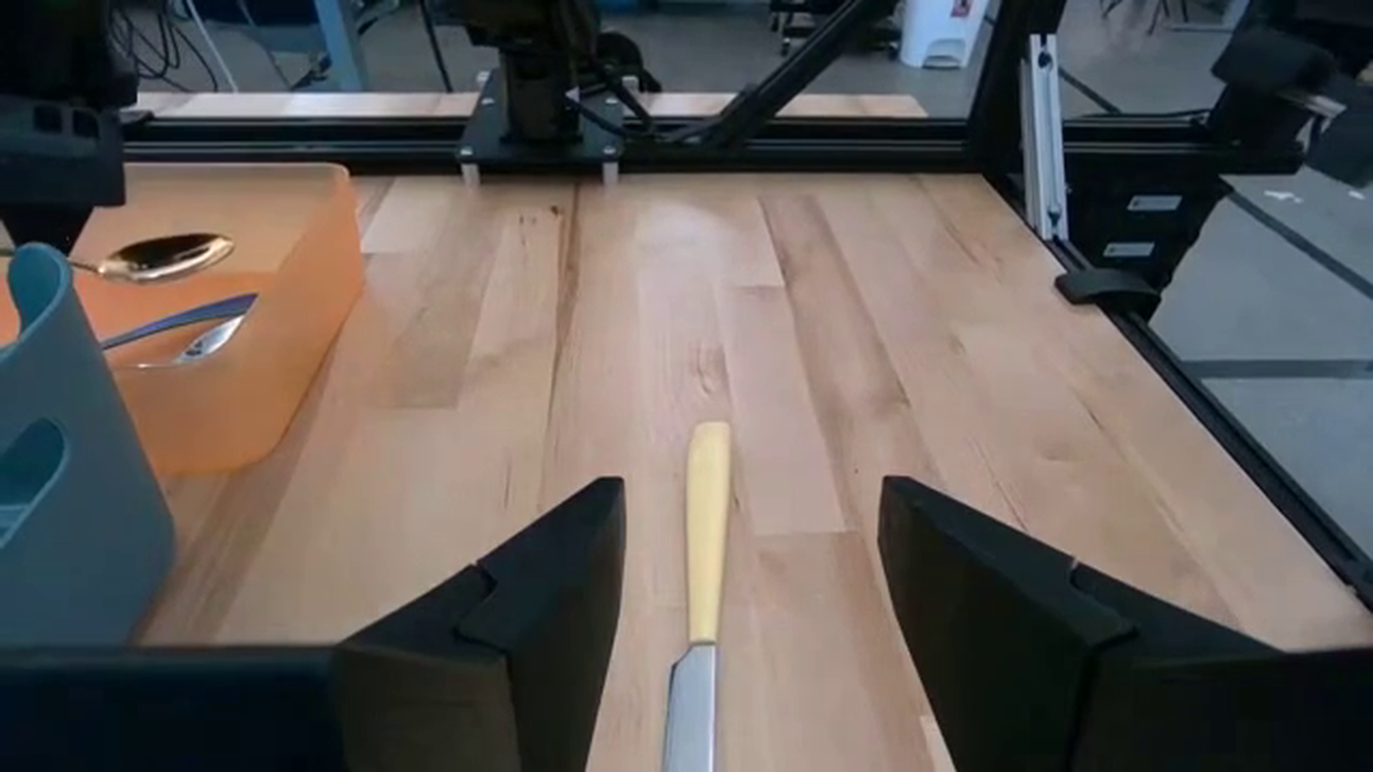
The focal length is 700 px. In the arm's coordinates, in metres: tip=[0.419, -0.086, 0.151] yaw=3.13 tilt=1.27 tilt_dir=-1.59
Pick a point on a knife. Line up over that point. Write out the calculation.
Knife: pixel (704, 515)
Where the gripper would land: below the picture
Gap right in the picture ≈ 0.000 m
Gap up in the picture ≈ 0.127 m
Picture right, in the arm's axes = (cos(yaw), sin(yaw)) = (cos(3.13), sin(3.13)) = (-1.000, 0.012)
Picture up, in the arm's axes = (-sin(yaw), cos(yaw)) = (-0.012, -1.000)
Move = gap right × picture right + gap up × picture up = 0.000 × (-1.000, 0.012) + 0.127 × (-0.012, -1.000) = (-0.002, -0.127) m
Target = tip + move = (0.419, -0.086) + (-0.002, -0.127) = (0.417, -0.213) m
Distance to move = √((-0.002)² + (-0.127)²) = 0.127 m
Lined up before moving (within 0.02 m)? 0.127 ≥ 0.02, so no
